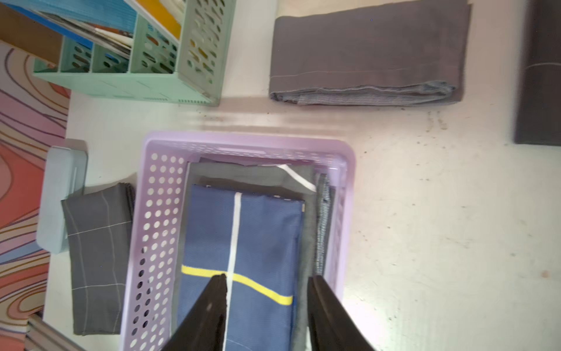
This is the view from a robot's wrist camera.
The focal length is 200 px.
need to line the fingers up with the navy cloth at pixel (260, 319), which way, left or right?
Left
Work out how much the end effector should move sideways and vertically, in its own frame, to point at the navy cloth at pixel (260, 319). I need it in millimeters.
Left 17 millimeters and down 160 millimeters
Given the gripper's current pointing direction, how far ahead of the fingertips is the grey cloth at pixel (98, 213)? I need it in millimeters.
232 millimeters
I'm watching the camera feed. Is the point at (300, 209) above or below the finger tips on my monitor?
Above
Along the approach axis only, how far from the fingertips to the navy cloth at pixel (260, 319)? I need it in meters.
0.075 meters
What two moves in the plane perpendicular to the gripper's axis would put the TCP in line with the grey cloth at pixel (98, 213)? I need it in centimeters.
Left 32.9 centimeters and down 13.5 centimeters
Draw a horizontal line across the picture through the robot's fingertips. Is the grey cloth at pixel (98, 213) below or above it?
Above
